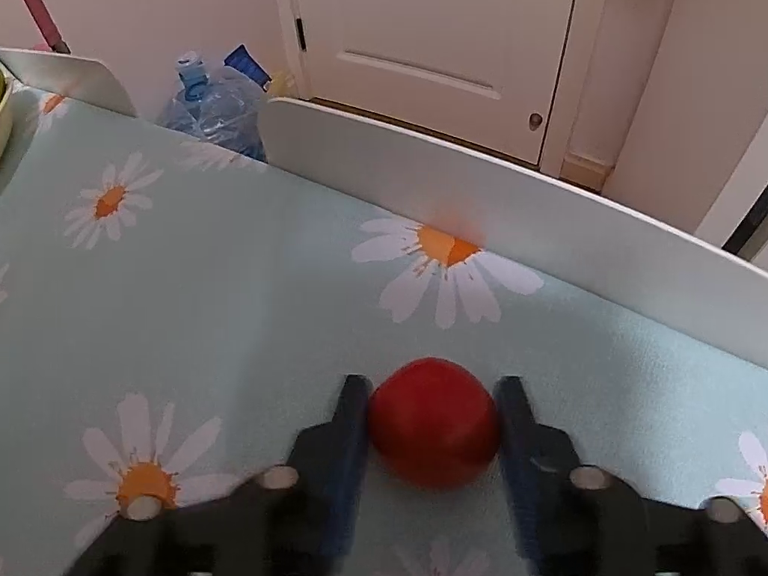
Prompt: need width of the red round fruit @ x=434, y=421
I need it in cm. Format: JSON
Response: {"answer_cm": 2.9}

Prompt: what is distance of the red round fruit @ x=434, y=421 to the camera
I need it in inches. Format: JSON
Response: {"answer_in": 3.9}

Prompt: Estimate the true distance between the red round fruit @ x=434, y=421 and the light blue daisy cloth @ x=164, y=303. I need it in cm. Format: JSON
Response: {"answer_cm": 10.5}

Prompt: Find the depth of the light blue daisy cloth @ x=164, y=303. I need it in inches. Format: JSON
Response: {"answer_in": 5.6}

